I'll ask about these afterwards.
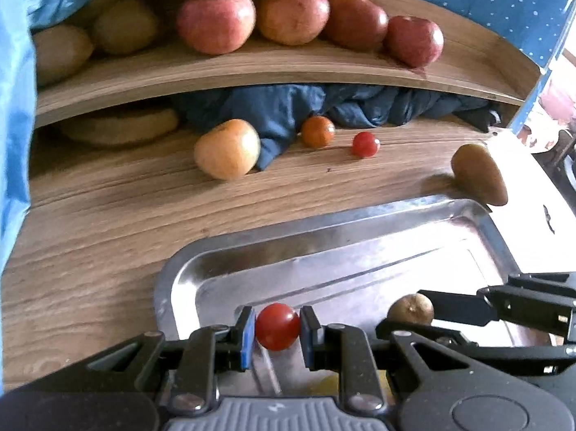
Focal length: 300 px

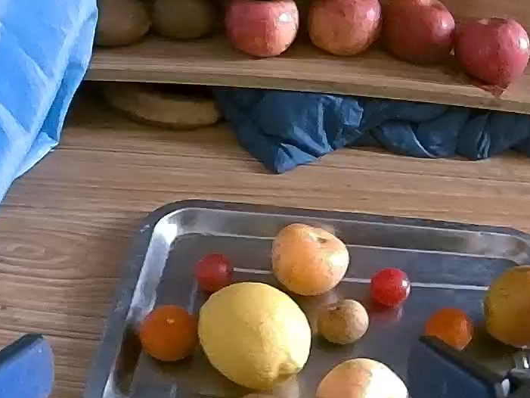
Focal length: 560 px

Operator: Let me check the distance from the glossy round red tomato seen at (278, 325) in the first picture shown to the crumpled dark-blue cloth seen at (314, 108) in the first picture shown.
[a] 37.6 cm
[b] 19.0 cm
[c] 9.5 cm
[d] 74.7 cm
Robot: b
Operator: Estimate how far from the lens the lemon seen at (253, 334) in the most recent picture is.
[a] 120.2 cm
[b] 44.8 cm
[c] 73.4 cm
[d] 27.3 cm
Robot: d
